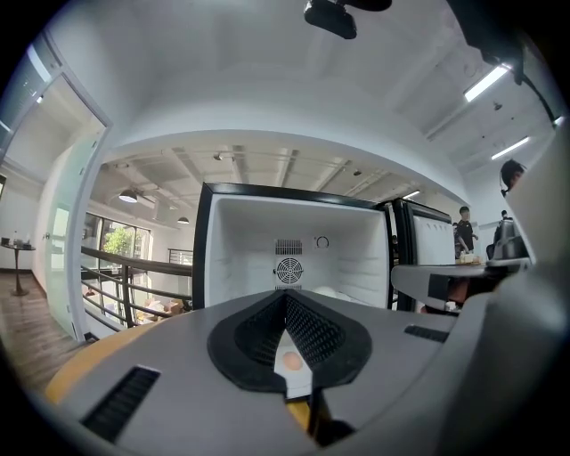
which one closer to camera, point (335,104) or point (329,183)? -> Point (335,104)
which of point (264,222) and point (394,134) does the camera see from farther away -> Point (394,134)
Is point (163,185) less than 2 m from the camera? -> Nope
